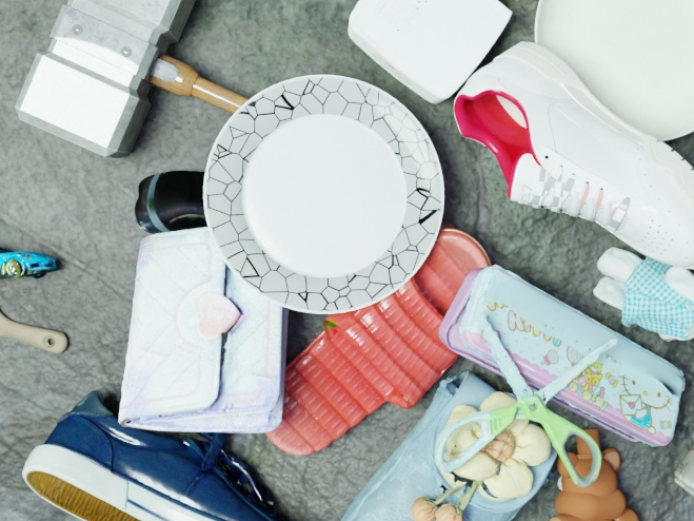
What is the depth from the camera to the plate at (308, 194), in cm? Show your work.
Opposite edges: (202, 194), (444, 194)
Real span across the line of sight: about 19.3 cm
Span in pixels = 444 - 202 = 242 px
Focal length: about 970 px
Depth = focal length * real span / span in pixels = 970 * 19.3 / 242 = 77.4 cm
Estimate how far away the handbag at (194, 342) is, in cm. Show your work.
Opposite edges: (203, 227), (203, 433)
Real span across the line of sight: about 16.5 cm
Span in pixels = 433 - 227 = 206 px
Depth = focal length * real span / span in pixels = 970 * 16.5 / 206 = 77.7 cm
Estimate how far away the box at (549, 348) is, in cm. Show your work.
Opposite edges: (454, 297), (679, 410)
Real span across the line of sight: about 20.5 cm
Span in pixels = sqrt((679 - 454)^2 + (410 - 297)^2) = 252 px
Depth = focal length * real span / span in pixels = 970 * 20.5 / 252 = 78.9 cm
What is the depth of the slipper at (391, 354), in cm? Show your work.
Opposite edges: (267, 435), (489, 261)
Real span across the line of sight: about 23.4 cm
Span in pixels = sqrt((489 - 267)^2 + (435 - 261)^2) = 282 px
Depth = focal length * real span / span in pixels = 970 * 23.4 / 282 = 80.5 cm
